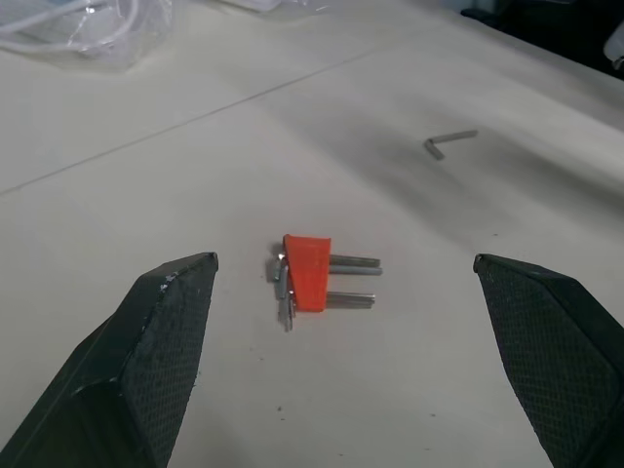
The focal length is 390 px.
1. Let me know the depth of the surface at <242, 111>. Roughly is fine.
35 cm.
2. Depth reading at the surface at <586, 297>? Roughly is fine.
7 cm.
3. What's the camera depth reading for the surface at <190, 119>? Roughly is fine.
33 cm.
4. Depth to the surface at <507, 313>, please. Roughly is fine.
9 cm.
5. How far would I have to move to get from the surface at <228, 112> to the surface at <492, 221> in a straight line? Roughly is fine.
24 cm.
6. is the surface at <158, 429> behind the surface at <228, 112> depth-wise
No.
